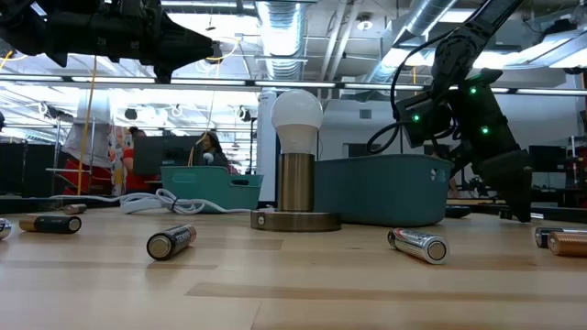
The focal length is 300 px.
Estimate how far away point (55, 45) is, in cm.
40.1
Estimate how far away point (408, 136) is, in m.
0.45
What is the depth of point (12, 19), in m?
0.37
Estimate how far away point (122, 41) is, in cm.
40.9
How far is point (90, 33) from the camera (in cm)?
40.0
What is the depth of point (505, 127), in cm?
40.7
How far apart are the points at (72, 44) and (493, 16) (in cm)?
58.8
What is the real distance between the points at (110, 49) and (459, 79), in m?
0.51
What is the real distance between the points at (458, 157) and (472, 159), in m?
0.02
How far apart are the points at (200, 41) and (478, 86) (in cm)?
39.8
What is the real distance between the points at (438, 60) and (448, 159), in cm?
14.5
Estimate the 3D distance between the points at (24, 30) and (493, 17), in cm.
63.4
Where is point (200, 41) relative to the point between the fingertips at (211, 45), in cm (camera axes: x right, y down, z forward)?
-1.0, 0.3, -2.2
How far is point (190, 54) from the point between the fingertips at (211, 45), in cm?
3.6
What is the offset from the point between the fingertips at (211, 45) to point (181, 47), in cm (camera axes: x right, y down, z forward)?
-3.4, 1.5, -3.2
